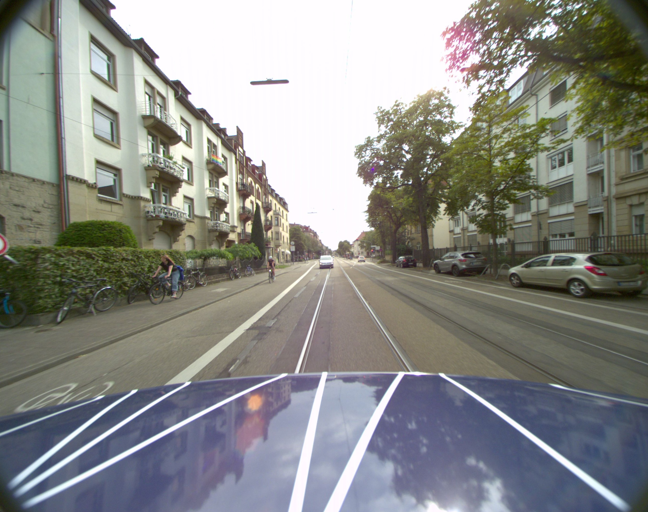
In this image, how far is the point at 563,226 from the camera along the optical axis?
61.3 feet

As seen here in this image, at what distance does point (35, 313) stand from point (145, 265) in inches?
128

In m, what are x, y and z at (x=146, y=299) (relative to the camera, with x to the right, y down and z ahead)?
(-5.75, 1.33, 7.33)

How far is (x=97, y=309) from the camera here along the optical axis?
22.3 ft

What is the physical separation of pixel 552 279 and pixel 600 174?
1615cm

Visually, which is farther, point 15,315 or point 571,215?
point 571,215

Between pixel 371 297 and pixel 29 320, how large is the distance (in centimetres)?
945

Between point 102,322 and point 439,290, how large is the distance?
11464 mm

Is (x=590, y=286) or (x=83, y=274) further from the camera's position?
(x=590, y=286)

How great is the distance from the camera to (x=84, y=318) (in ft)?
21.2

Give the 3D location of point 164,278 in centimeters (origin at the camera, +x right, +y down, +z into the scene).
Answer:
(-590, 74, 837)

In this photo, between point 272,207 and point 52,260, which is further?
point 272,207

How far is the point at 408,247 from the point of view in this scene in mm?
48726

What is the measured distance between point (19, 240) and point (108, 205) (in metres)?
4.59

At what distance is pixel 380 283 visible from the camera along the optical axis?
1263cm

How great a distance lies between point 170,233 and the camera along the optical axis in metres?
17.9

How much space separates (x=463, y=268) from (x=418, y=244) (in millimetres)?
34288

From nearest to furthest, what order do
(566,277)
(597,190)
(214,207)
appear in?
(566,277)
(597,190)
(214,207)

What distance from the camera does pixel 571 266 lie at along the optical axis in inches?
304

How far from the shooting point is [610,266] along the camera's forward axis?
7.12 metres

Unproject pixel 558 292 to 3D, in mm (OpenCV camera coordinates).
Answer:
(9113, 1336, 8907)

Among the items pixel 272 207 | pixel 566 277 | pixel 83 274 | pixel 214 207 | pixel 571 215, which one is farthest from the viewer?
pixel 272 207

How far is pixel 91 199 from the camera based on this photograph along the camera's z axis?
12.5m
